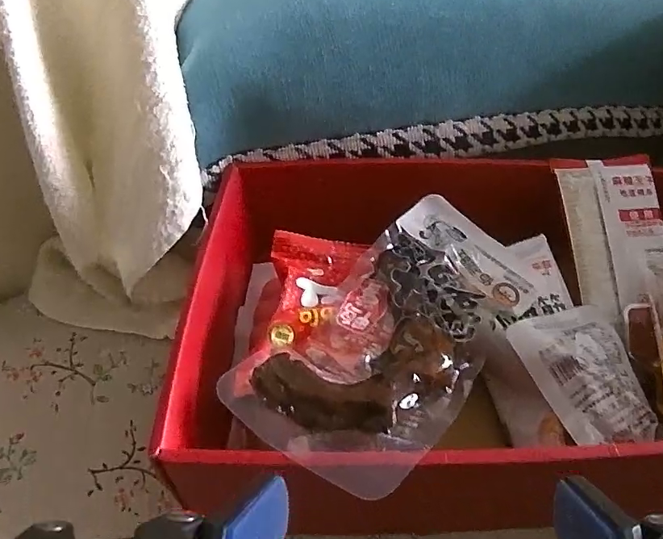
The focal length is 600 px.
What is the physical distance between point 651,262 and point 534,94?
127mm

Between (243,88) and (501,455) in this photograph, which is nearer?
(501,455)

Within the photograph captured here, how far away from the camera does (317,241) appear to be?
12.08 inches

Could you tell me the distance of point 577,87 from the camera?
1.158ft

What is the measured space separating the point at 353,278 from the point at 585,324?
0.381ft

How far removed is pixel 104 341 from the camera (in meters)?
0.335

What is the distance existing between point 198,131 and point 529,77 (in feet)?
0.644

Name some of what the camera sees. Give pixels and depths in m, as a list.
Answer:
- snack-filled red box [480, 497]: 0.214 m

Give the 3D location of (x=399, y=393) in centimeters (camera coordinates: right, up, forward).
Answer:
(2.5, -4.6, 22.0)

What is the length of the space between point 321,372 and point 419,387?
0.039 metres

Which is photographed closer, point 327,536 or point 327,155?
point 327,536

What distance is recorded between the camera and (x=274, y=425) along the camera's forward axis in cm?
21.3

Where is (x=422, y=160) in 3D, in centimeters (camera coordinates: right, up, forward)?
(4.9, 6.1, 32.7)

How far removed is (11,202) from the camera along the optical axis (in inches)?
12.73

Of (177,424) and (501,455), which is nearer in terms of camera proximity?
(501,455)

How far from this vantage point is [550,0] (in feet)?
1.081

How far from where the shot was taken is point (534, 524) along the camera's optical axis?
0.782 feet

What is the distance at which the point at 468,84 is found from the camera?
33.2 cm
